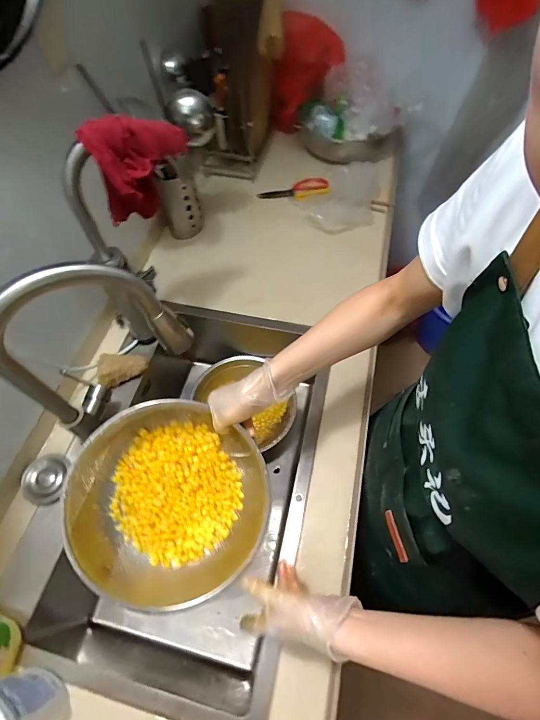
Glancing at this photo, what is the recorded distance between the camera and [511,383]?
0.887 ft

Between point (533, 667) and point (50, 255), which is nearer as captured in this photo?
point (533, 667)

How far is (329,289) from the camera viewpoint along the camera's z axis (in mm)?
900

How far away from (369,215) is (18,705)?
1.094 metres

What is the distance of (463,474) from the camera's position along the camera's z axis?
31.2 centimetres

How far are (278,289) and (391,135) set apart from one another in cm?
56.2

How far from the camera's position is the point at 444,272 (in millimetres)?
382

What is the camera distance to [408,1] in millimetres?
946

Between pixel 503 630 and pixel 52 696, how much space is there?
1.813ft

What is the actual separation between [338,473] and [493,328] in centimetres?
43.2

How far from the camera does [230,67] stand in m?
0.821

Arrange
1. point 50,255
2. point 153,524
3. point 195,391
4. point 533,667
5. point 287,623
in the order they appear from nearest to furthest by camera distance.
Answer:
point 533,667 < point 287,623 < point 153,524 < point 50,255 < point 195,391

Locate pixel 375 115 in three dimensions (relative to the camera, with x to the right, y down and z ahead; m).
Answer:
(0.305, -0.707, 1.074)

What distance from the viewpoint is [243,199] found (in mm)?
1007

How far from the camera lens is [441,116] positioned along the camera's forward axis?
1171mm

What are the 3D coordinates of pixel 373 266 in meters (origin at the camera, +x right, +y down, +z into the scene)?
(0.257, -0.231, 0.923)

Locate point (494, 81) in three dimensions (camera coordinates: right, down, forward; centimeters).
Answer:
(62.6, -77.9, 103.9)

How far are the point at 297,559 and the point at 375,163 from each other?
40.43 inches

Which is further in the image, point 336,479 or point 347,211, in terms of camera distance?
point 347,211

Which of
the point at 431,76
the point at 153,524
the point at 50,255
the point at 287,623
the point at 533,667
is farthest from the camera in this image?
the point at 431,76

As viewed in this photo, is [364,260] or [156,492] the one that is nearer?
[156,492]

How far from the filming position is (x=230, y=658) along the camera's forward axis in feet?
2.252

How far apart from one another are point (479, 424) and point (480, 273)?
127 millimetres
